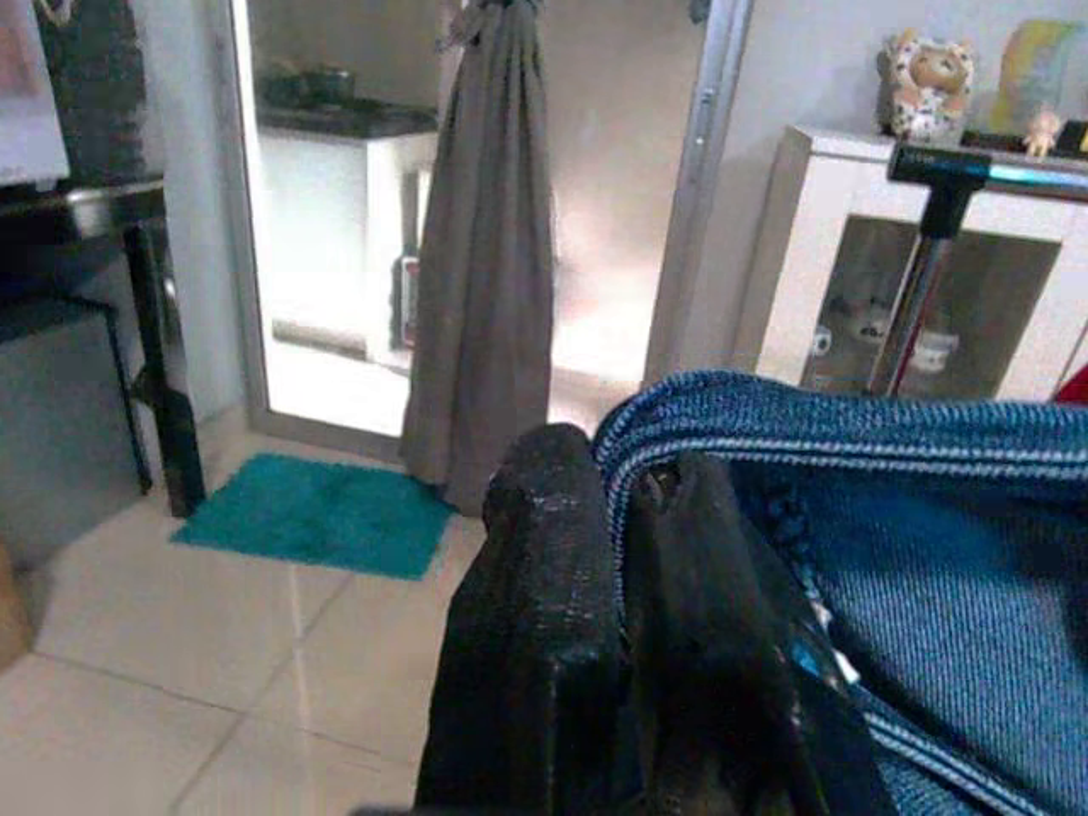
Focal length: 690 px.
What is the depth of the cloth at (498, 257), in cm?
119.8
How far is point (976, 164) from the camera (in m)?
0.425
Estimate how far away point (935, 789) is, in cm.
9.0
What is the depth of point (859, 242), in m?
0.896
